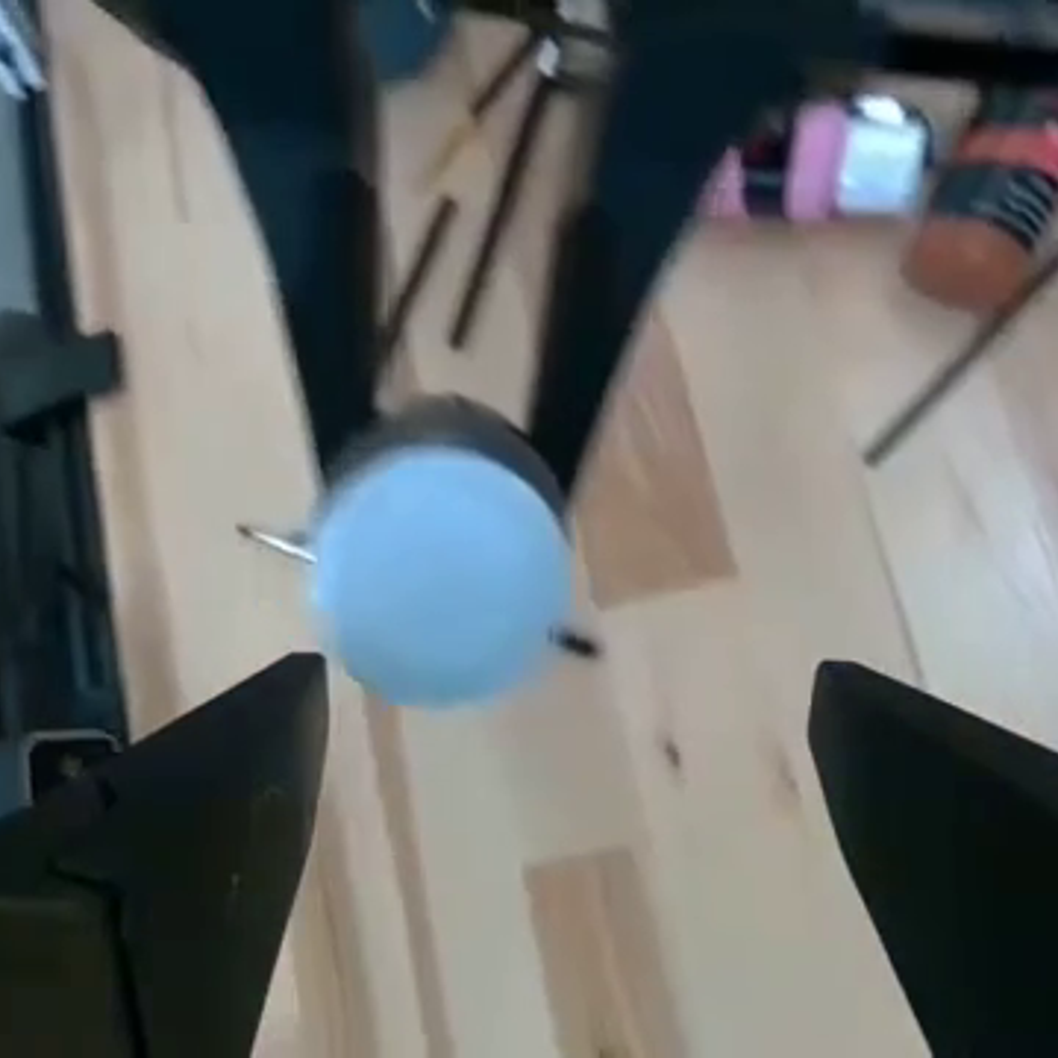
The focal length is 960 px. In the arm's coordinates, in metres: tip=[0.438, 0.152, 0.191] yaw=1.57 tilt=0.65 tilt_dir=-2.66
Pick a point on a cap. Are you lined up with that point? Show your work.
Cap: at (436, 574)
Spot straight below the gripper: (573, 694)
Gap right in the picture ≈ -0.009 m
Gap up in the picture ≈ 0.011 m
Picture right, in the arm's axes = (cos(yaw), sin(yaw)) = (cos(1.57), sin(1.57)) = (0.001, 1.000)
Picture up, in the arm's axes = (-sin(yaw), cos(yaw)) = (-1.000, 0.001)
Move = gap right × picture right + gap up × picture up = -0.009 × (0.001, 1.000) + 0.011 × (-1.000, 0.001) = (-0.011, -0.009) m
New position = tip + move = (0.438, 0.152) + (-0.011, -0.009) = (0.427, 0.143) m
Length of the move = √((-0.011)² + (-0.009)²) = 0.014 m
Lined up (within 0.02 m)? 0.014 < 0.02, so yes
